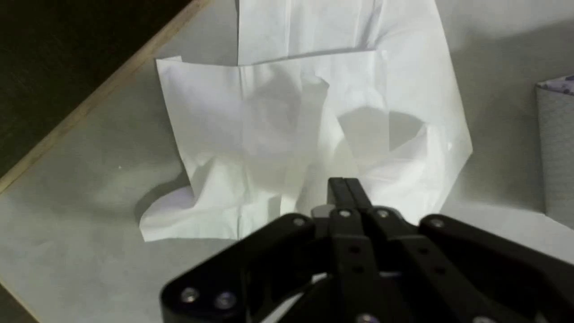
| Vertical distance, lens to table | 27.2cm |
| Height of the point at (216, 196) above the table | 1.7cm |
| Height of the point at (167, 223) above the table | 1.7cm |
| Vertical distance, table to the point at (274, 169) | 1.5cm |
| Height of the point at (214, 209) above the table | 1.6cm |
